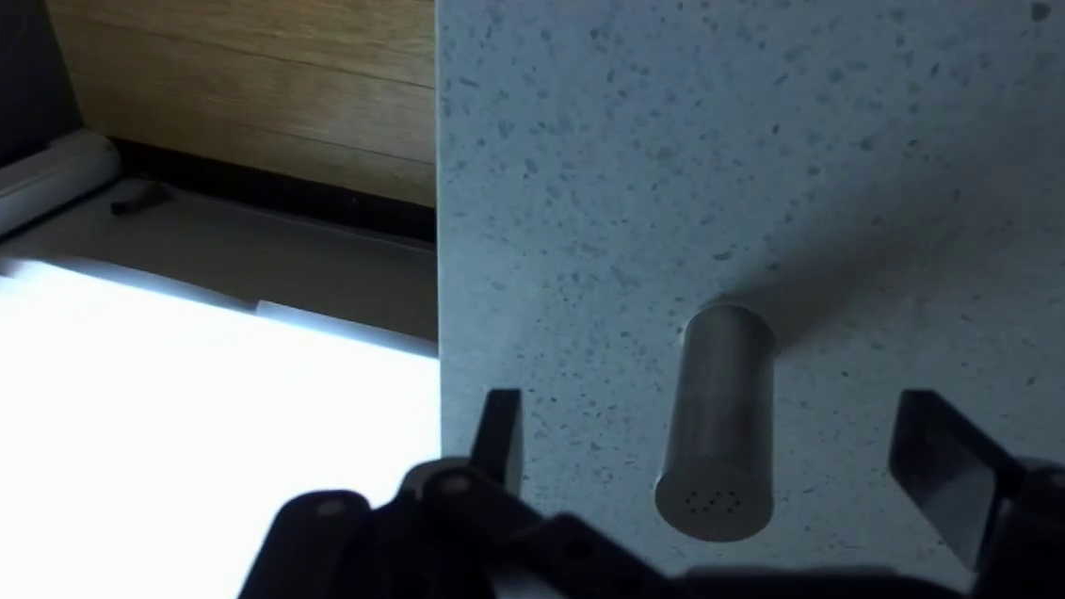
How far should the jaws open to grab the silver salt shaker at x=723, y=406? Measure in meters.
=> 0.030
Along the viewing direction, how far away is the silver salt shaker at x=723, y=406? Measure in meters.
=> 0.204
